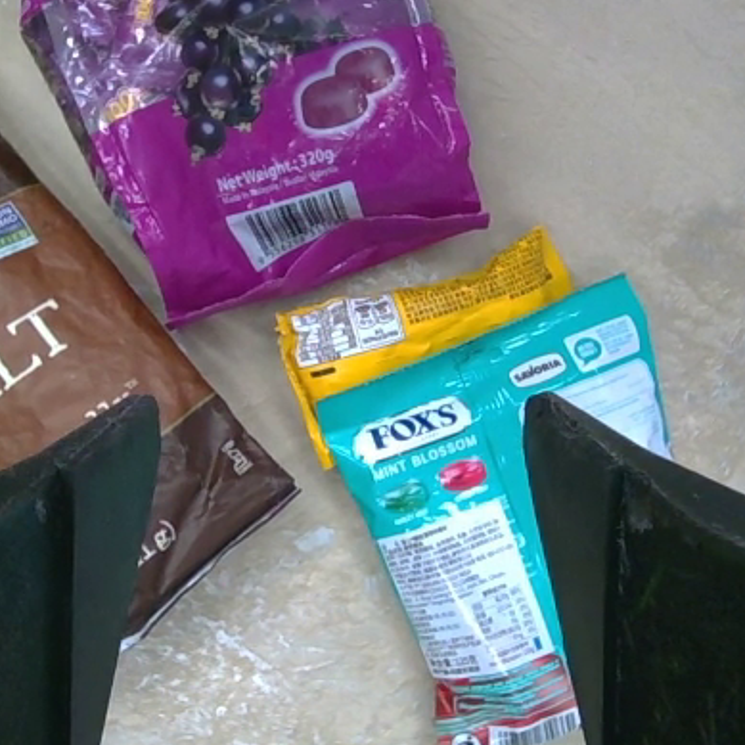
- TCP to the yellow-orange packet at (339,345) along tool axis: 0.091 m.
- the purple packet at (232,35) left-right relation to gripper: Left.
- left or right the teal packet at (424,441): Right.
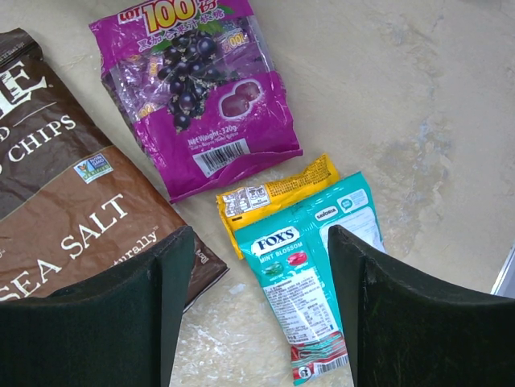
- TCP to the brown Kettle chip bag at (81,211) along tool axis: 0.065 m.
- the yellow-orange packet at (244,205) left-right relation to gripper: Left.
- left or right the brown Kettle chip bag at (81,211): Left.
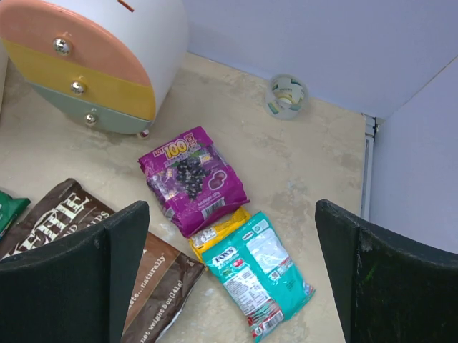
- TCP to the teal packet at (252,264) along tool axis: 0.095 m.
- the teal packet at (252,264) left-right relation to gripper: Right.
- left or right the purple packet at (197,189): Left.
